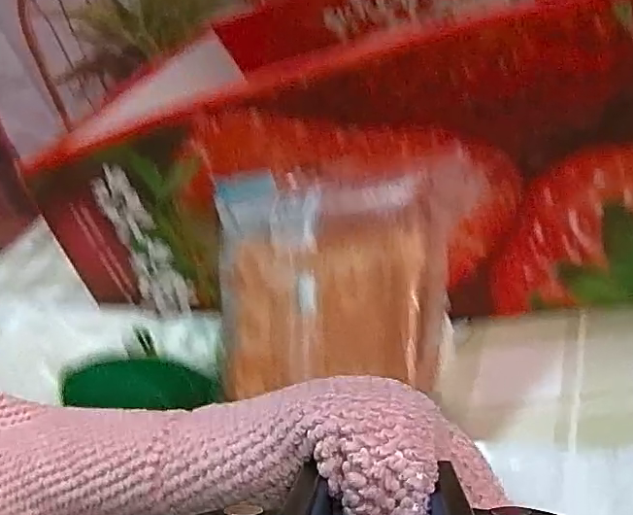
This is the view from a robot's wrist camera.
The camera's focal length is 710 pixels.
line length pixel [284, 407] to the snack packet near [329, 300]	11.0 cm
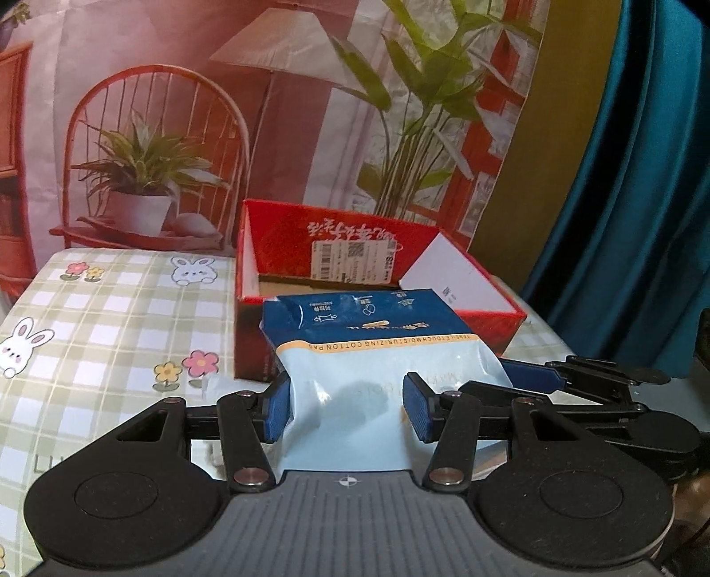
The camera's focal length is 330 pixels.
line length the counter near [111, 311] to the red box near [381, 274]	39.9 cm
